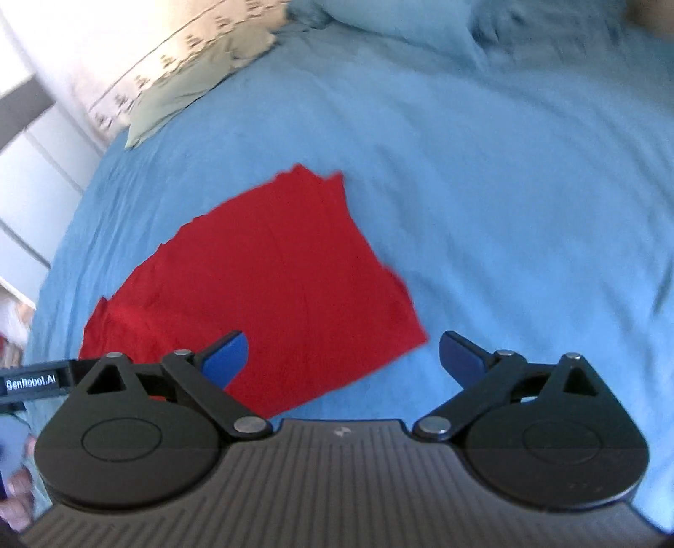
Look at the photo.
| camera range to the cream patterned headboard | 0.90 metres |
